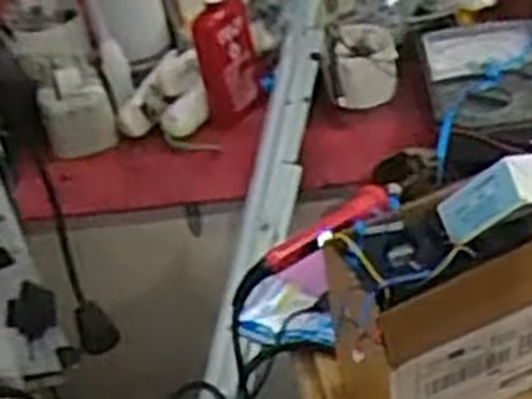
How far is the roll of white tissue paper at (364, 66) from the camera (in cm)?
86.7
